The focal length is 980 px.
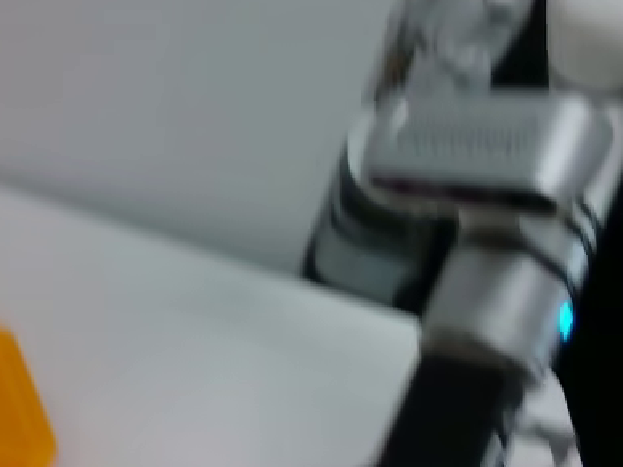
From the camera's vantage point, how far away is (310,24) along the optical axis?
0.699 m

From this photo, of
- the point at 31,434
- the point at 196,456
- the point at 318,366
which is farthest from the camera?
the point at 318,366

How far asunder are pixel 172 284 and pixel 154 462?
16.3cm

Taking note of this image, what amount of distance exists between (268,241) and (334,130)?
4.41 inches

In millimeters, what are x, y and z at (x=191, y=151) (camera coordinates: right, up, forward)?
(-93, 64, 755)

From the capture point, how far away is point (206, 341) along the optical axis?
0.653 m

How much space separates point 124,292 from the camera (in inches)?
26.17

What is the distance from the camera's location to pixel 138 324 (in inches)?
25.36

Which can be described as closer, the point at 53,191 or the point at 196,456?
the point at 196,456

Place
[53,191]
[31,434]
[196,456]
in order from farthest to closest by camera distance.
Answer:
[53,191], [196,456], [31,434]

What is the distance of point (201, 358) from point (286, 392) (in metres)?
0.060

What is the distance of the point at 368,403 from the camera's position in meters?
0.657

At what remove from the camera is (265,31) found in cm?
70.2

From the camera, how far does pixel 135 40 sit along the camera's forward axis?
70.8 cm

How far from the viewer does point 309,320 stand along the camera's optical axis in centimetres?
70.8

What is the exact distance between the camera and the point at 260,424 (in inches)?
23.95

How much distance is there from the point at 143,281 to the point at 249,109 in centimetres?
15.5

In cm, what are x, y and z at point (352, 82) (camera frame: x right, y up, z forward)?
(3.0, 11.1, 72.1)

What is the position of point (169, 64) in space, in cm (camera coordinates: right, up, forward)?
(-10.5, 12.5, 71.7)

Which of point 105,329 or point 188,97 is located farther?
point 188,97

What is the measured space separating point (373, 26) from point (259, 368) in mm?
255

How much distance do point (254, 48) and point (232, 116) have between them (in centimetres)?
5.7

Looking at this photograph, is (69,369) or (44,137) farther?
(44,137)
